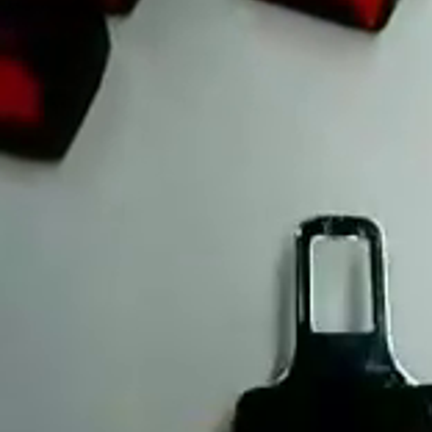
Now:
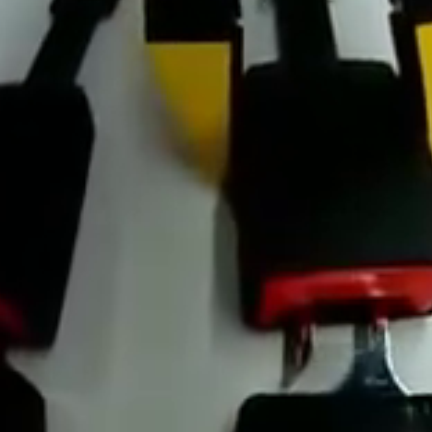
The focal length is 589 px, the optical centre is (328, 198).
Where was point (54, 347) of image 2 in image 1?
[127, 22]
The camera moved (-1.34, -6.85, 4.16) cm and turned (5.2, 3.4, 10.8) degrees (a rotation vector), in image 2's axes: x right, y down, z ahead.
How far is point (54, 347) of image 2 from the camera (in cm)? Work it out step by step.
Match in image 1: (127, 22)
Lens distortion: too large to triangulate
Estimated depth ≈ 14.3 cm
